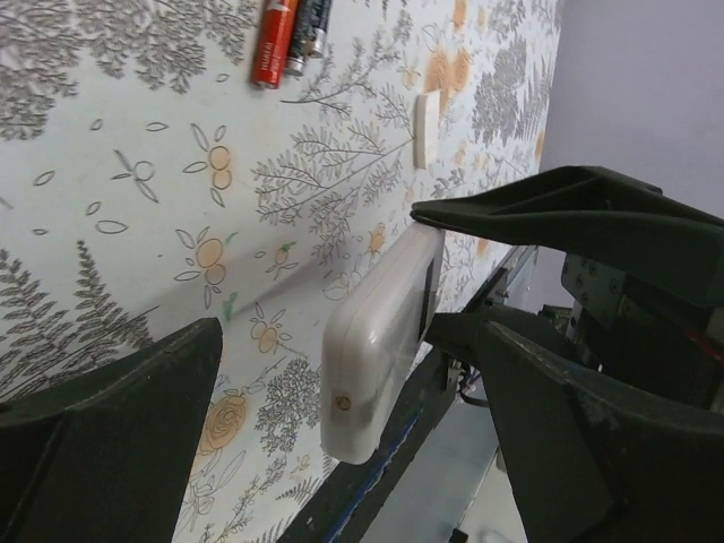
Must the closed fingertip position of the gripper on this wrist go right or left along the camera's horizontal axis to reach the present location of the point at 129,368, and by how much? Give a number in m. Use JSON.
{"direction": "left", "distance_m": 0.048}

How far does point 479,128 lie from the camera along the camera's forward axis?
0.395 m

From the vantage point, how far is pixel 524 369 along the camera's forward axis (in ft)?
0.350

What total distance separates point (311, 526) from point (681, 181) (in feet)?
2.100

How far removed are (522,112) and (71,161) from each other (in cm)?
48.5

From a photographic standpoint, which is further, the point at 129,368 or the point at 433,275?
the point at 433,275

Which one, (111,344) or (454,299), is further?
(454,299)

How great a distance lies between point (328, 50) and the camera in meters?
0.204

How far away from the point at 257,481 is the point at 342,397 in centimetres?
13.8

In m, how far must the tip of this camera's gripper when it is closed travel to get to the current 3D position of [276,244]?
0.073

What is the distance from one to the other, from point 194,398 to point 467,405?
56.0cm

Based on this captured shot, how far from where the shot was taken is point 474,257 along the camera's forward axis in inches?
18.74

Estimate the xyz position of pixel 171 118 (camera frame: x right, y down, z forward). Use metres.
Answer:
(-0.061, -0.052, 0.147)

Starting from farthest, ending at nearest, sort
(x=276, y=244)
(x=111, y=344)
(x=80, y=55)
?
(x=276, y=244) > (x=111, y=344) > (x=80, y=55)

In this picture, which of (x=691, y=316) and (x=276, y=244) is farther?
(x=276, y=244)

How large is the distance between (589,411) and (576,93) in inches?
26.29

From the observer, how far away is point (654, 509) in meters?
0.064

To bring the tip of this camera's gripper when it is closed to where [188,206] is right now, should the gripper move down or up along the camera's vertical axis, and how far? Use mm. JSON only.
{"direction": "up", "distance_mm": 43}

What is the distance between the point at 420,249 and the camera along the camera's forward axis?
0.561ft

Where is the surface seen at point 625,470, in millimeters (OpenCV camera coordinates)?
(42, 30, 68)

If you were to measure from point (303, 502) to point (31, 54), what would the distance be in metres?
0.274

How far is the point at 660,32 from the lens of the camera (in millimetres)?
546

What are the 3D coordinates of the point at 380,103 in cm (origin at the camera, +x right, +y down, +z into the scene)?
(1.6, -9.8, 25.1)

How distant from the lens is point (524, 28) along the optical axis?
1.433ft

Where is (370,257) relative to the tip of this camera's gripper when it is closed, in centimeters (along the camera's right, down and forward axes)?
(1.2, -3.0, 13.4)

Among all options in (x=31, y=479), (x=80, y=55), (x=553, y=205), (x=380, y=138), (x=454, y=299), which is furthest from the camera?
(x=454, y=299)

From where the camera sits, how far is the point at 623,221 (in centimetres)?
14.3
